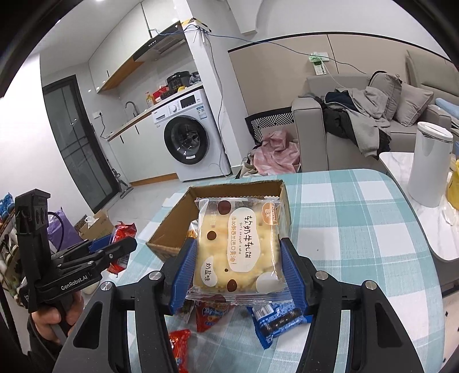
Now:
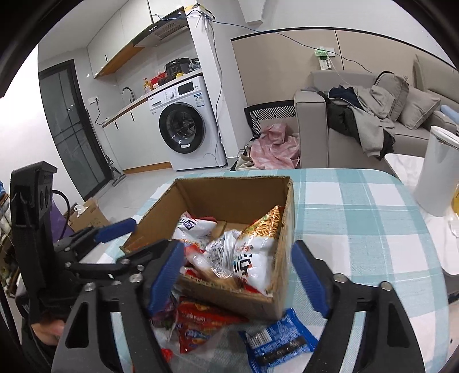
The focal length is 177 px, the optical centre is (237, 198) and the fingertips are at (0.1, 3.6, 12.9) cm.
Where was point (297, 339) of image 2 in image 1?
[295, 310]
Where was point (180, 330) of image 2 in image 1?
[198, 307]
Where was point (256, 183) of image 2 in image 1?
[255, 187]
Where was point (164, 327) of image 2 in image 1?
[183, 312]
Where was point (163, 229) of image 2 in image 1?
[178, 233]
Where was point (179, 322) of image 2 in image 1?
[197, 301]
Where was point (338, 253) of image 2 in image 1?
[329, 242]
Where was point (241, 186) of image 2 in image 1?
[245, 190]
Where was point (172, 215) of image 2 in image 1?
[186, 220]
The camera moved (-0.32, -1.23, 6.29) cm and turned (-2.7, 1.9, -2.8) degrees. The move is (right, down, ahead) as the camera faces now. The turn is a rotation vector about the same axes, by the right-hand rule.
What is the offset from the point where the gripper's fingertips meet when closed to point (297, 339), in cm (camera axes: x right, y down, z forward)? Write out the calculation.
Same point in image 1: (295, 310)
Lens distortion: too large to triangulate
Depth: about 14.2 cm
Right of the camera: about 6.8 cm
Down from the camera: about 15.9 cm
Offset = (right, down, depth) - fingertips = (6.8, 15.9, 14.2) - (0.1, 3.6, 12.9) = (6.7, 12.3, 1.3) cm
If I closed now, would that point be between the fingertips? no
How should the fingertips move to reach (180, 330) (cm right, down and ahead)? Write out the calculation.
Same point in image 1: (198, 307)
Lens distortion: too large to triangulate
Depth: about 16.2 cm
Right of the camera: about -7.0 cm
Down from the camera: about 16.1 cm
Offset = (right, down, depth) - fingertips = (-7.0, 16.1, 16.2) - (0.1, 3.6, 12.9) = (-7.1, 12.5, 3.3) cm
If I closed now, would that point be between the fingertips? no
